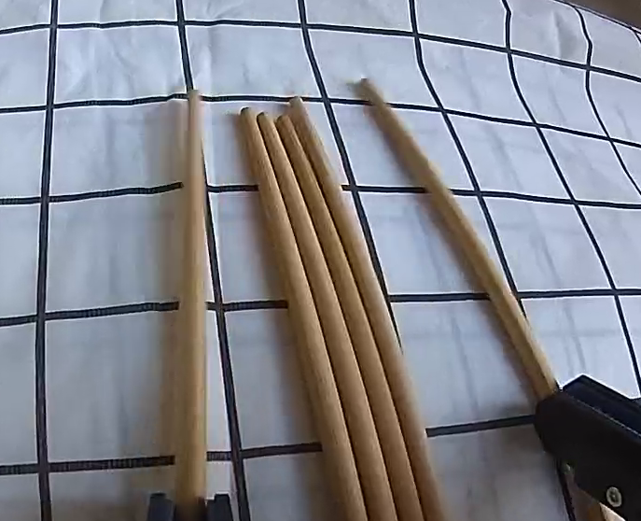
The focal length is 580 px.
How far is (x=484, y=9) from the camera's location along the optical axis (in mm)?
232

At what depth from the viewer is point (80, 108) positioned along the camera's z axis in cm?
17.2

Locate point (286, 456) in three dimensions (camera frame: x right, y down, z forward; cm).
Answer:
(-0.7, 4.6, 13.1)

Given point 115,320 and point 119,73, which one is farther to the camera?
point 119,73

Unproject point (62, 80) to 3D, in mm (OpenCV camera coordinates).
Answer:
(-84, -65, 175)

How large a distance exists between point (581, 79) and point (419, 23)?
0.290 ft

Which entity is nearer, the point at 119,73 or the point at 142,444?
the point at 142,444

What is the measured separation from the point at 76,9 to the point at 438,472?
0.197 m

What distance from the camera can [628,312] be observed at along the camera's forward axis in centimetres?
18.8

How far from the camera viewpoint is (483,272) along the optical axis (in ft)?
0.575

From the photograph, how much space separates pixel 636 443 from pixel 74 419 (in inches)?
5.42

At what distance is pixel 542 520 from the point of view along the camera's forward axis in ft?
0.458

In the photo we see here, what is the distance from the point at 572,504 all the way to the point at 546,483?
0.012 m

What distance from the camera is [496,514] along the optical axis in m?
0.137

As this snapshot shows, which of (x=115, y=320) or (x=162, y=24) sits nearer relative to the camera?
(x=115, y=320)

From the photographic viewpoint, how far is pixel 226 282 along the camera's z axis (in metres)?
0.151

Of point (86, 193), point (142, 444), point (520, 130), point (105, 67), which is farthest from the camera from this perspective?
point (520, 130)

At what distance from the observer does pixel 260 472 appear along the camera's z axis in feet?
0.416

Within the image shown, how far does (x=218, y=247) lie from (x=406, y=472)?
7.7 cm

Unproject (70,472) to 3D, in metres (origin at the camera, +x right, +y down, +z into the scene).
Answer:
(-0.056, 0.047, 0.114)

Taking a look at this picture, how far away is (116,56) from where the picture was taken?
0.608 ft

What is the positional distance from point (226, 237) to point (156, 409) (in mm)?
53

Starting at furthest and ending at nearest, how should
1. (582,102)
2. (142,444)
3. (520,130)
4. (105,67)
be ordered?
(582,102) → (520,130) → (105,67) → (142,444)
